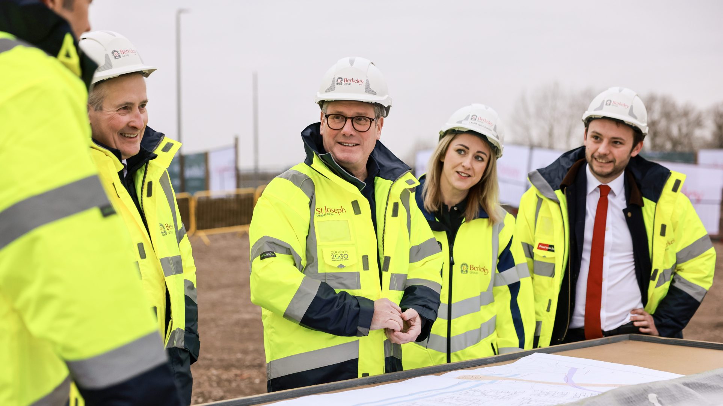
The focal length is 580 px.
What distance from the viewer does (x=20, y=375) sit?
3.89ft

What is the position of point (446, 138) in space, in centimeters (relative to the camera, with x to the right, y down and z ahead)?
(56, -43, 384)

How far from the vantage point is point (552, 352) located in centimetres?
281

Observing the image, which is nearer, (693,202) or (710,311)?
(710,311)

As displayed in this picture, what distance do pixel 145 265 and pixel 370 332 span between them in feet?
3.50

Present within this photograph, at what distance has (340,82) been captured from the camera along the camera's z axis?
2.83m

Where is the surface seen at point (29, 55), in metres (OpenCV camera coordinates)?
(-0.63, -0.28, 1.11)

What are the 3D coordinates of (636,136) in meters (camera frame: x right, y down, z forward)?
(1.94, -0.47, 4.08)

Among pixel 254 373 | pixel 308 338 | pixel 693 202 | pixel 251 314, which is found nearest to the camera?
pixel 308 338

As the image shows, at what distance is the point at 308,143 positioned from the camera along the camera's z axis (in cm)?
282

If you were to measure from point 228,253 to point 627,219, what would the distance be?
40.1 feet

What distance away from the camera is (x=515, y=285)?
3580 mm

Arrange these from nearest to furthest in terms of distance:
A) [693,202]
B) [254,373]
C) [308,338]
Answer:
1. [308,338]
2. [254,373]
3. [693,202]

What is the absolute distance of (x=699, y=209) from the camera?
582 inches

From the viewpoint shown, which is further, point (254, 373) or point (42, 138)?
point (254, 373)

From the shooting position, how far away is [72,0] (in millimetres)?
1244

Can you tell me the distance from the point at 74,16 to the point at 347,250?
1.66 meters

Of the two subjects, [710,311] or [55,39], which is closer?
[55,39]

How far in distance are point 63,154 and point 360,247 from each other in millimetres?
1741

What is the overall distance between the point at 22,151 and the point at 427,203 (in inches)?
111

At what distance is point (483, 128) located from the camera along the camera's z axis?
3.66m

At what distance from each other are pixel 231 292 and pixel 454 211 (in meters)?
7.86

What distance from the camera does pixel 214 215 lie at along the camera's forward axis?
59.3 feet
